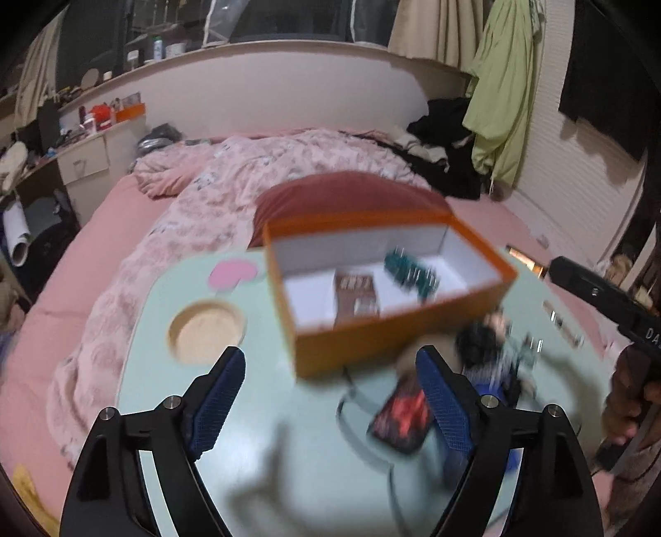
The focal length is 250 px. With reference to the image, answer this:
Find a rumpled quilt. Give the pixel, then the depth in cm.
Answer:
(231, 186), 62.8 cm

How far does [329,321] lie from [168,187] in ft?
2.718

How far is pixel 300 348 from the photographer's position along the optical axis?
154 millimetres

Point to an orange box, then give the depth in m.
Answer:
(396, 338), 0.189 m

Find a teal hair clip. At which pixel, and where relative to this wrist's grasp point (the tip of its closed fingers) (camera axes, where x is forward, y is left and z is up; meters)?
(408, 272), offset (0.133, -0.084, 0.043)

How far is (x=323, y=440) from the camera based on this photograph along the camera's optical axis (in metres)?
0.154

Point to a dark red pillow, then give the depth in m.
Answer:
(351, 193), 0.354 m

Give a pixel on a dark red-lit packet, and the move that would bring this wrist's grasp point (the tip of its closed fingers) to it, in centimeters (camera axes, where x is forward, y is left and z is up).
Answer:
(400,421), offset (1.2, -4.6, -5.7)

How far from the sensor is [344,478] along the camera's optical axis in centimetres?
13.3

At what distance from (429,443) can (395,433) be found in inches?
1.79

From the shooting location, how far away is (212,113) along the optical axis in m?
1.027

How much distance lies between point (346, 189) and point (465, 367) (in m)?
0.289

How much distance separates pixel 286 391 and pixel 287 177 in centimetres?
50.7

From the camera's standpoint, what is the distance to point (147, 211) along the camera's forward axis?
65.9cm

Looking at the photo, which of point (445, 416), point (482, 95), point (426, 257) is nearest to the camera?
point (445, 416)

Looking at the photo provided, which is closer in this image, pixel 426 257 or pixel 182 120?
pixel 426 257

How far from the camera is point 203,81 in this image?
881 mm

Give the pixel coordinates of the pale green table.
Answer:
[288,454]

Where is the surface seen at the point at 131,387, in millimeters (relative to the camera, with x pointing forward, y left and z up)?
(154, 170, -91)

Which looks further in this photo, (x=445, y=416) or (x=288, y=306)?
(x=288, y=306)

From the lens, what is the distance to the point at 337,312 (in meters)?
0.228

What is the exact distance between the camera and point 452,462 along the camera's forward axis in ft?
0.399

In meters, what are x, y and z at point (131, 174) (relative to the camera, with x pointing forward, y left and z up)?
(0.870, 0.961, 0.514)
